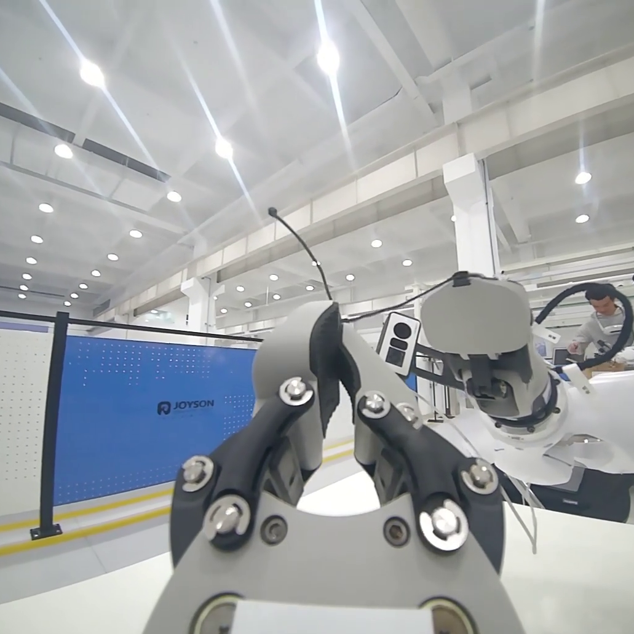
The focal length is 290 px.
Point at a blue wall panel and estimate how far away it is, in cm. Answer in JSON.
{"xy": [118, 393], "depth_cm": 170.2}
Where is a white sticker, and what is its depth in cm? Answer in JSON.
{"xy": [331, 632], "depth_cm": 4.4}
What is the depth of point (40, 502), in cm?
136.6
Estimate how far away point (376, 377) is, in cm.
10.2
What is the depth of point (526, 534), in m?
0.44
